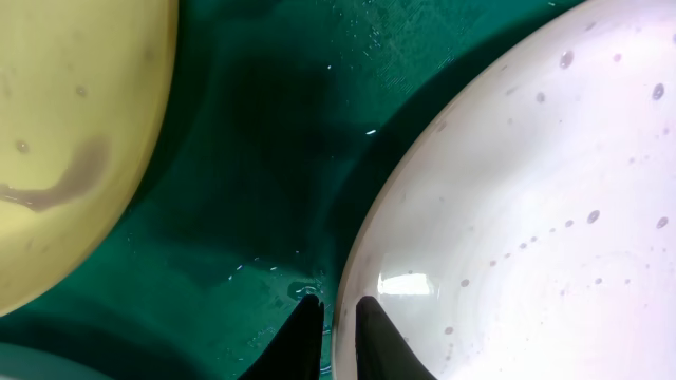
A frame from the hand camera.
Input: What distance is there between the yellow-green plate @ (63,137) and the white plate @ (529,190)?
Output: About 124 millimetres.
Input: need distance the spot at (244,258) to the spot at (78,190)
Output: About 47 millimetres.
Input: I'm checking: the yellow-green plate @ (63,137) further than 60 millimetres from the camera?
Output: Yes.
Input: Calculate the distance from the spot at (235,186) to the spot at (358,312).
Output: About 48 millimetres.
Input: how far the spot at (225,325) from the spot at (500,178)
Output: About 96 millimetres.
